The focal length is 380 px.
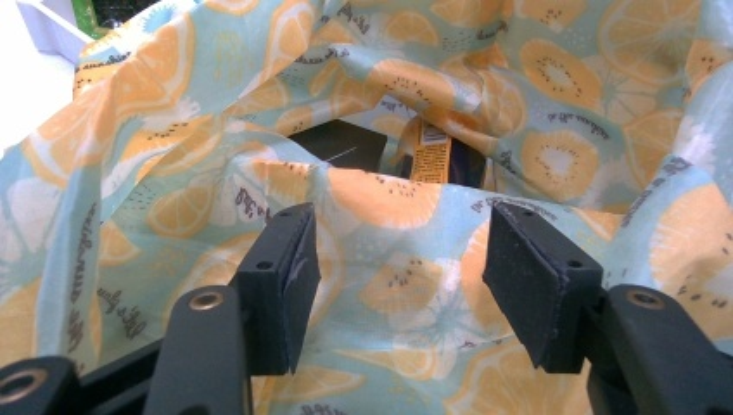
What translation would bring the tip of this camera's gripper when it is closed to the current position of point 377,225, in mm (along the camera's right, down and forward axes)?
(-5, -1, 29)

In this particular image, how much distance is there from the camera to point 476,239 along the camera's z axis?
0.458 ft

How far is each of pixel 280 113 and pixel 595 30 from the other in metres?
0.154

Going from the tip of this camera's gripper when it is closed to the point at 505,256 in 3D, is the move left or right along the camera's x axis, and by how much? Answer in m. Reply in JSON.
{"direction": "right", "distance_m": 0.025}

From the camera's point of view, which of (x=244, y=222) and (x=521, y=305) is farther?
(x=244, y=222)

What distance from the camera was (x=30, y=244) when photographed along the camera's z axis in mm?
86

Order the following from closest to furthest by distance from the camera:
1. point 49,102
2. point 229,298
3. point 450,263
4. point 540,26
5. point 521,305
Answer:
point 229,298
point 521,305
point 450,263
point 540,26
point 49,102

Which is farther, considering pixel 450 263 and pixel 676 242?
pixel 450 263

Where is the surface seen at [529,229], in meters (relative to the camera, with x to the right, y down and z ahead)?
(0.038, 0.005, 0.088)

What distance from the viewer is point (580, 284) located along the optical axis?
0.232ft

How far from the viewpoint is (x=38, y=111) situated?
24.1cm

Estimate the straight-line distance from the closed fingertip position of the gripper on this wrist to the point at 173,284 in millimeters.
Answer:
76

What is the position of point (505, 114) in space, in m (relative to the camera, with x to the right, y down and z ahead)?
(0.076, -0.051, 0.204)

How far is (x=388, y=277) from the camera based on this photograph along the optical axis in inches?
5.60

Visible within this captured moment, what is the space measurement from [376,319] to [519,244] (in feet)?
0.229

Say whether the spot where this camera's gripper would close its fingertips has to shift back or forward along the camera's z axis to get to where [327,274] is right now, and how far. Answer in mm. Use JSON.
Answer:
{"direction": "forward", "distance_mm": 28}

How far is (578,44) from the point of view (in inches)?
7.00

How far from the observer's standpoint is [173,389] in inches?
1.82

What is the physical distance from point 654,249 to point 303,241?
7.9 centimetres

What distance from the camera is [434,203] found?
0.147m

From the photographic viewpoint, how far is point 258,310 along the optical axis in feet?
0.228

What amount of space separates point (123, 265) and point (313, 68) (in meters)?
0.130

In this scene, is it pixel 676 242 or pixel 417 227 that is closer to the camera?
pixel 676 242

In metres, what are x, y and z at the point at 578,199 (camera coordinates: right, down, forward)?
(0.113, -0.004, 0.199)

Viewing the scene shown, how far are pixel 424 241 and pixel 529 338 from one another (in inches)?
2.57

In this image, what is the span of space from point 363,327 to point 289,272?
7.2 cm

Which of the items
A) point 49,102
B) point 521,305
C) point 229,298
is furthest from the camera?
point 49,102
